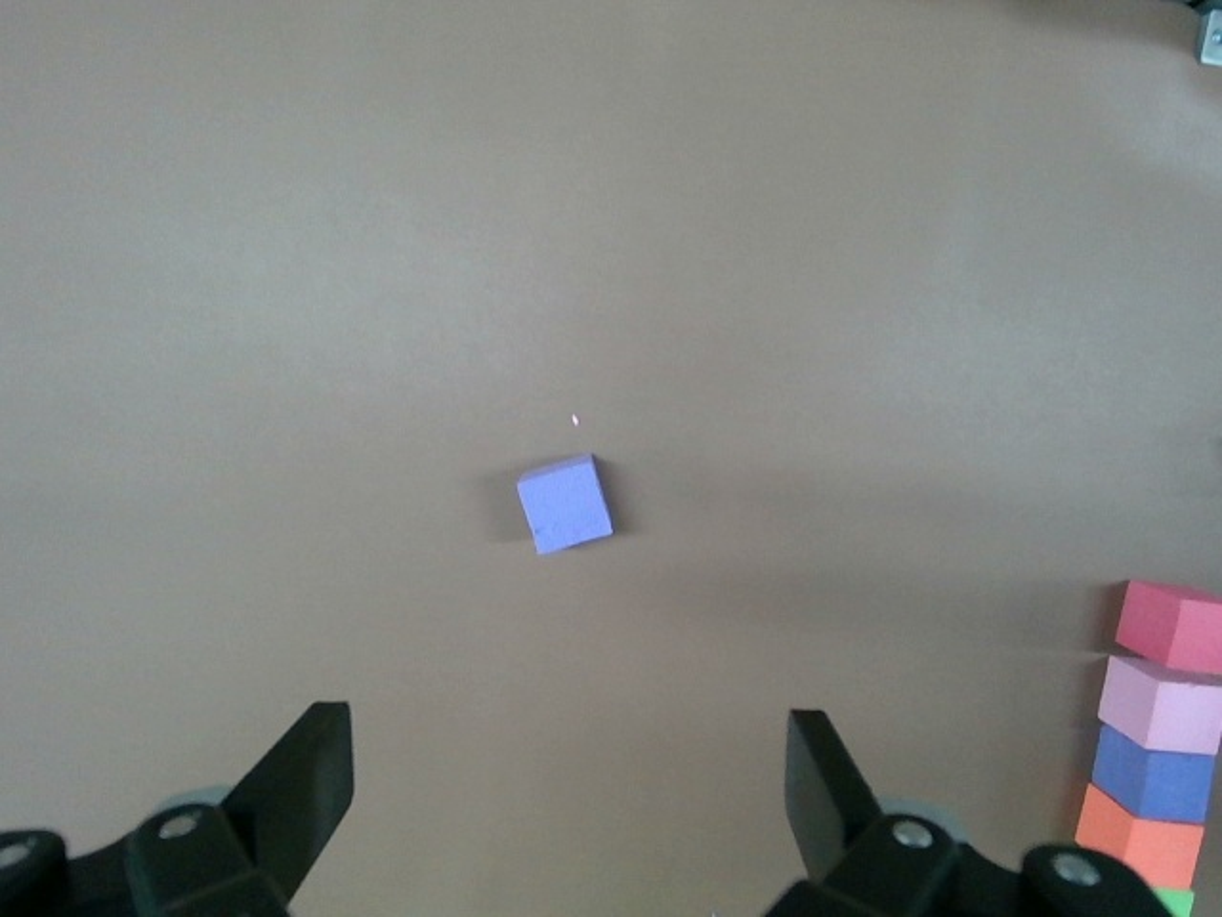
The camera sees the light blue block at <562, 495> at a depth of 57.9 centimeters.
The estimated width of the light blue block at <562, 495> is 6.1 centimeters.
The distance from the pink block at <1169, 621> to the light blue block at <562, 495> is 51.6 centimeters.
